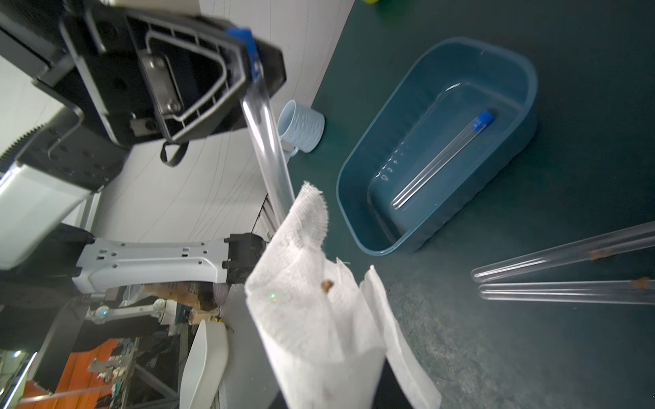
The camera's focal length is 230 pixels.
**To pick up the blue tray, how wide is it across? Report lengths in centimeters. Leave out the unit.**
16.3

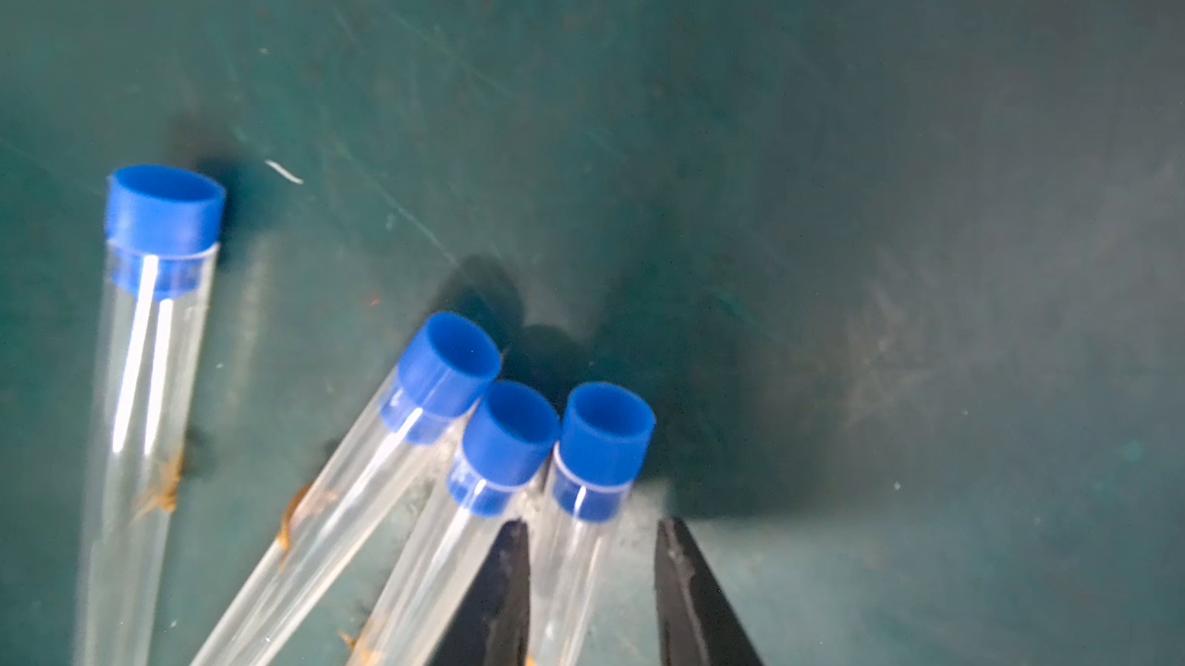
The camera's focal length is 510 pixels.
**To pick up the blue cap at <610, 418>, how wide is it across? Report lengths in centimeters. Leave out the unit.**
1.5

